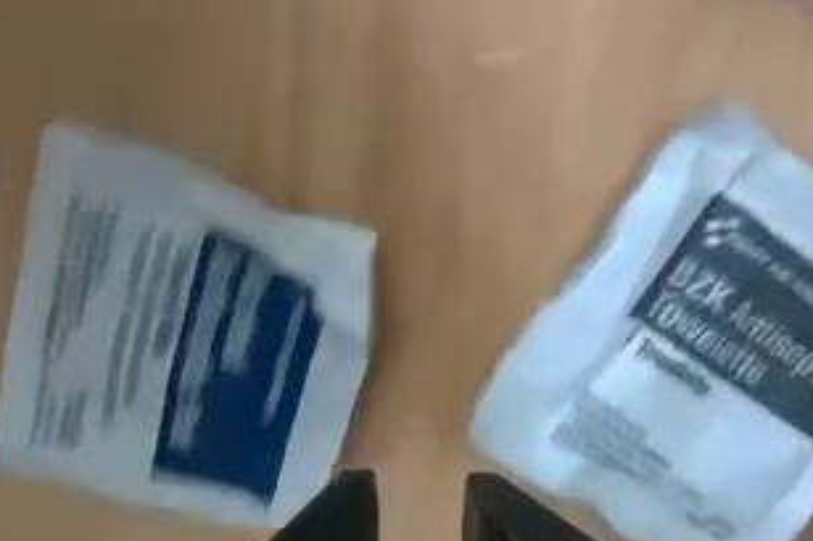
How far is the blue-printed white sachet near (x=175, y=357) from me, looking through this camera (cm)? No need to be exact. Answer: About 12 centimeters.
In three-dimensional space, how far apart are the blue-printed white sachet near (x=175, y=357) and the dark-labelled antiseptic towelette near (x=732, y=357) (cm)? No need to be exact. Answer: Roughly 8 centimeters in a straight line.
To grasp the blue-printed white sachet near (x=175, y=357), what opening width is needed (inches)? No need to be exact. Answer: 2 inches or so.
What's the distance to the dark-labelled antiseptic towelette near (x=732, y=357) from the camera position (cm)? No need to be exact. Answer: Close to 12 centimeters.
